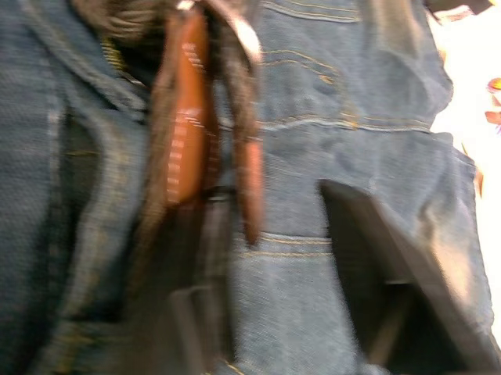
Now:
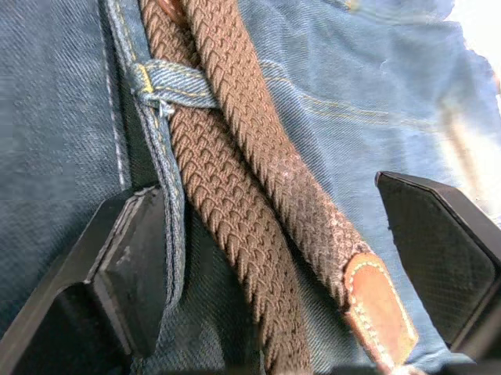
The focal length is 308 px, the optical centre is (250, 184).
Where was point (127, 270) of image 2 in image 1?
on the gripper
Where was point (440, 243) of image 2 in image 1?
on the gripper
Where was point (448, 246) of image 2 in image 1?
on the gripper
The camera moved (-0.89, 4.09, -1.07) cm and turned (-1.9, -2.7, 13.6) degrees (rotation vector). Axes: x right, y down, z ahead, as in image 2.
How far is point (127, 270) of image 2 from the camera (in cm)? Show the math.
Match in image 1: it moves with the camera, so can't triangulate
Depth ≈ 6.4 cm
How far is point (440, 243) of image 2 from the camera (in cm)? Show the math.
Match in image 1: it moves with the camera, so can't triangulate
Depth ≈ 7.2 cm
